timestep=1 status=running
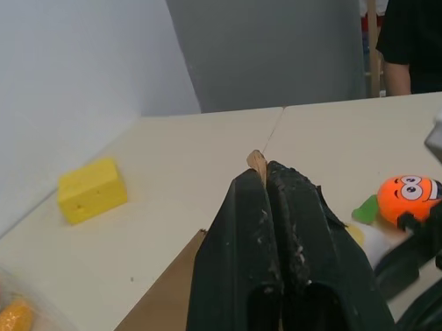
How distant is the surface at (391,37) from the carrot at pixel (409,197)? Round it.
It comes to 29 inches.
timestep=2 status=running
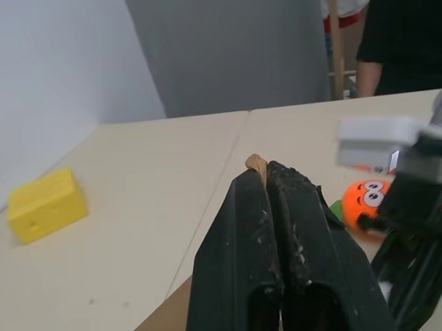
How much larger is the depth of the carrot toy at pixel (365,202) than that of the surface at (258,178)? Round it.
About 11 inches further away.
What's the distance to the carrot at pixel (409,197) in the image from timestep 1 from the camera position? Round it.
14 inches from the camera.
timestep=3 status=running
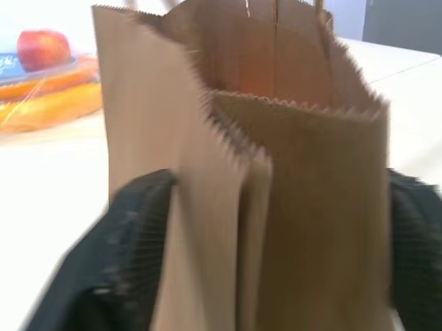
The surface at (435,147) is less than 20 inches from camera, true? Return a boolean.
true
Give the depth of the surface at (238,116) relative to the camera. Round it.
Looks like 3 inches.
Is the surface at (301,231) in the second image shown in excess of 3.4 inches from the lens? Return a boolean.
false
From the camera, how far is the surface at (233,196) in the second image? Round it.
It's about 3 inches away.
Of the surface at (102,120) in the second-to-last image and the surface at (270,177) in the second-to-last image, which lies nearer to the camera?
I'd say the surface at (270,177) in the second-to-last image.
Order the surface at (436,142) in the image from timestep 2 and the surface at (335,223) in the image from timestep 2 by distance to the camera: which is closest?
The surface at (335,223) in the image from timestep 2, by the look of it.
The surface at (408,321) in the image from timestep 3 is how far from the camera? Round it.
That's 3 inches.
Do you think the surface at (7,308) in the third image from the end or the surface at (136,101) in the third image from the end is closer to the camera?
The surface at (7,308) in the third image from the end.
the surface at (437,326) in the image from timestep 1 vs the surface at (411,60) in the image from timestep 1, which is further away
The surface at (411,60) in the image from timestep 1 is further away.
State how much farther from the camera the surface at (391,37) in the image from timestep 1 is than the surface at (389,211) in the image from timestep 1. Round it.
by 21 inches
